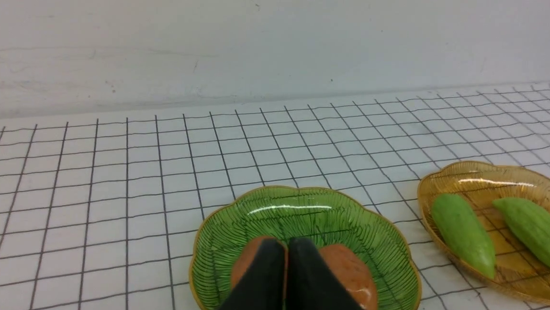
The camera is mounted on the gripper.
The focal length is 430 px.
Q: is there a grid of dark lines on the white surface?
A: yes, dark lines form a grid across the white surface.
Q: Please report the distance between the lens and the green plate at pixel (305, 212). No need to be exact.
A: I'd estimate 55cm.
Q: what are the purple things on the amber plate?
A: the things on the amber plate are green, not purple, and they look long and rounded.
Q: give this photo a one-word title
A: plates
Q: What distance separates the spot at pixel (463, 36) from the camera? No need to be exact.
A: That's 86cm.
Q: Give me the depth of the amber plate at pixel (534, 176). No need to be exact.
A: I'd estimate 63cm.
Q: I want the depth gap: how far behind the spot at pixel (52, 237) is the spot at pixel (400, 63)? No need to be exact.
A: Something like 33cm.
